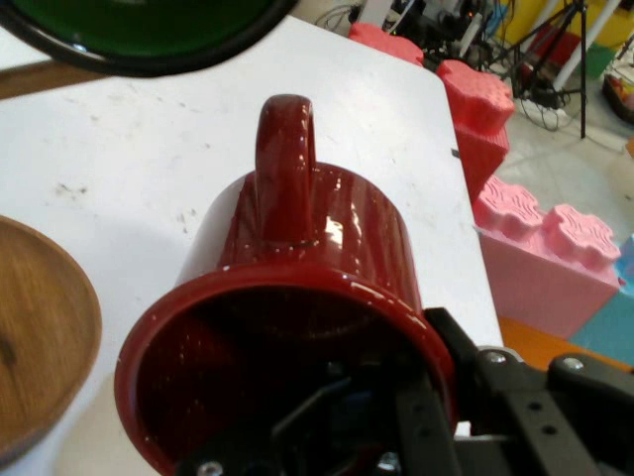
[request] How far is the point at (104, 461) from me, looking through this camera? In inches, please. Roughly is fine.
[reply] 11in
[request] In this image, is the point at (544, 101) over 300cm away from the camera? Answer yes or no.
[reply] no
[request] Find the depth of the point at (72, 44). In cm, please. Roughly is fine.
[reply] 15cm
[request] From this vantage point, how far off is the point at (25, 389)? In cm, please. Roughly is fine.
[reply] 26cm
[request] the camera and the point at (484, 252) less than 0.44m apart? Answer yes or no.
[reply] no
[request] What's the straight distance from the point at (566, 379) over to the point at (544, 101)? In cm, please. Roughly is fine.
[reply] 266cm
